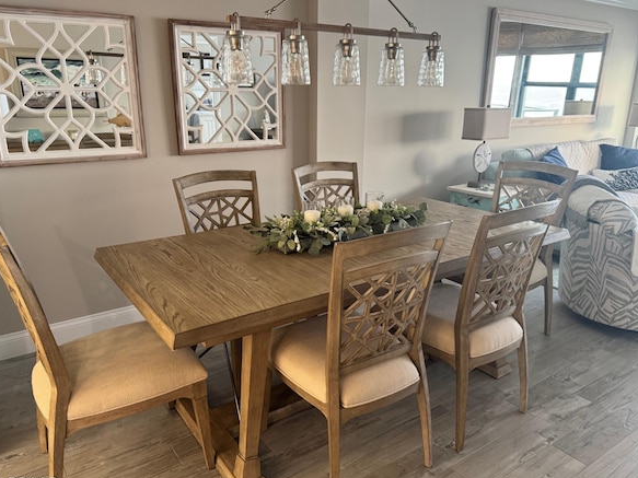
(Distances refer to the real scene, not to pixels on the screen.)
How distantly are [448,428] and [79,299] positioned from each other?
217 cm

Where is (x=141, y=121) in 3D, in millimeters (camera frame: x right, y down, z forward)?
(-1009, -665, 2792)

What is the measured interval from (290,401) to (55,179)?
5.65 ft

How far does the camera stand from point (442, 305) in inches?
87.5

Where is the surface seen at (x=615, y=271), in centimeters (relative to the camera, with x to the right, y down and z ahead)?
(178, 20, 300)

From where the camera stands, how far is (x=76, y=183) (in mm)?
2706

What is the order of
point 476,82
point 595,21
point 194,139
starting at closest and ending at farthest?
point 194,139, point 476,82, point 595,21

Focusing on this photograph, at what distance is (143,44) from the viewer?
273 centimetres

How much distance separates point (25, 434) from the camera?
214 cm

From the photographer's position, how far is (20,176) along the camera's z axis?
100 inches

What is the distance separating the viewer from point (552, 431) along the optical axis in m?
2.23

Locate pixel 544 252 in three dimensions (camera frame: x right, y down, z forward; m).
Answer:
(1.37, 0.08, 3.03)

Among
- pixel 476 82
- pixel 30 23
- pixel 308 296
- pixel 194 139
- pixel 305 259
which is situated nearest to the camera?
pixel 308 296

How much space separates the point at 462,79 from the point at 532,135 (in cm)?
129

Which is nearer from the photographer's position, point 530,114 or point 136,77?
point 136,77

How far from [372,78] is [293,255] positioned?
217cm

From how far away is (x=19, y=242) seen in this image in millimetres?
2626

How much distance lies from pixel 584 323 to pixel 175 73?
9.86ft

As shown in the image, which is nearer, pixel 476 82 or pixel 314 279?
pixel 314 279

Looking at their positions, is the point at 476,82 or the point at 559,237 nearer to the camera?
the point at 559,237

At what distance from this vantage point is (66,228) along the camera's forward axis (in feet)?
8.98

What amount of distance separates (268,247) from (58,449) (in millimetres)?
1046

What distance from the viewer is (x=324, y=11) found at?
124 inches
